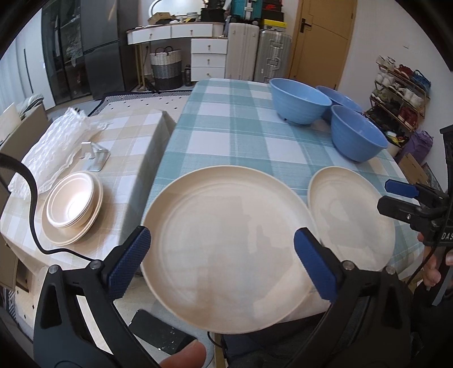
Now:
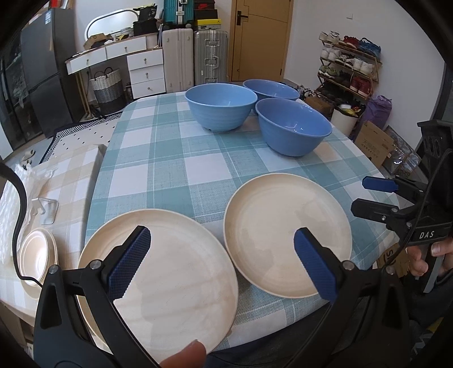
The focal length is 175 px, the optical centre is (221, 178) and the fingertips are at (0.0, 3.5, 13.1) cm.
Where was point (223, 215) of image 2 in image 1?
[304, 191]
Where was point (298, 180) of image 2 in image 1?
[359, 179]
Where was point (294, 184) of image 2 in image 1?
[356, 181]
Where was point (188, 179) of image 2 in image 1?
[270, 155]
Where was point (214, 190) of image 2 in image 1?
[293, 170]
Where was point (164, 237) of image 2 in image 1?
[252, 198]
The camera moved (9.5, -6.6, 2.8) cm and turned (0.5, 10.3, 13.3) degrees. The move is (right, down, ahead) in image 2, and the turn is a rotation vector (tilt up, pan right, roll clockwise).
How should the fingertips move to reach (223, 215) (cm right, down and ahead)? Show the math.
Same point in image 1: (304, 191)
Lens distortion: too large to triangulate
Estimated depth: about 30.8 cm
Right of the camera: about 0.2 cm
Down from the camera: about 6.7 cm
From the fingertips = (right, down, depth) - fingertips = (0.2, 6.7, 30.8) - (0.0, 3.5, 13.1) = (0.2, 3.2, 17.7) cm
Between the fingers? no
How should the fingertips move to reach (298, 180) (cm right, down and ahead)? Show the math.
Same point in image 1: (359, 179)
Lens distortion: too large to triangulate
Estimated depth: about 34.0 cm
Right of the camera: about 16.1 cm
Down from the camera: about 0.6 cm
From the fingertips = (right, down, depth) - fingertips = (16.1, 0.6, 34.0) - (0.0, 3.5, 13.1) = (16.1, -2.9, 20.9) cm
Between the fingers? no
